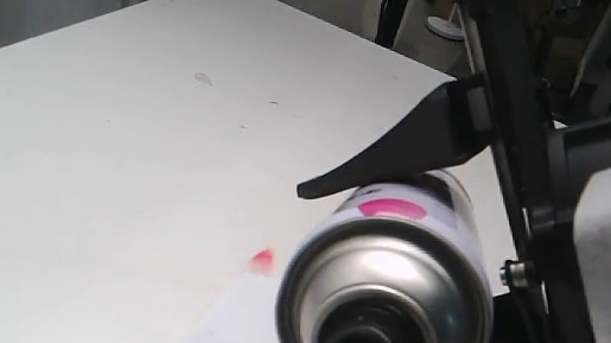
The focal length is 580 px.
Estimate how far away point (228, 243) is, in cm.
38.7
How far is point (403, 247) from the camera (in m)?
0.141
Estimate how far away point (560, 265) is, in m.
0.169
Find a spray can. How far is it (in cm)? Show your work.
Pixel: (386, 296)
Endpoints: (276, 318), (486, 278)
Apparent size = √((486 − 276)² + (318 − 278)²) = 214 px
Physical size ≈ 5.5 cm
Depth = focal length × physical size / apparent size = 580 × 5.5 / 214 = 14.9 cm
